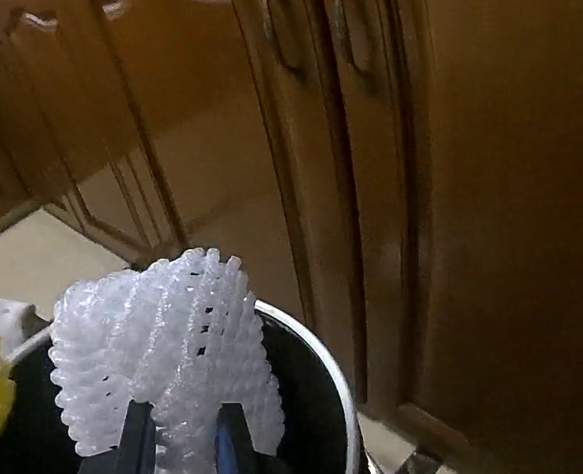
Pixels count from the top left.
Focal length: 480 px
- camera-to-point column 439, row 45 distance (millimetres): 336
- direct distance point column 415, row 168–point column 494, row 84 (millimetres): 118
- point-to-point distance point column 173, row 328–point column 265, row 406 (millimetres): 40
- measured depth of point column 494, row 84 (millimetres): 324
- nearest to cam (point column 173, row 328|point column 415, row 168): point column 173, row 328
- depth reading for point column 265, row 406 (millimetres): 147
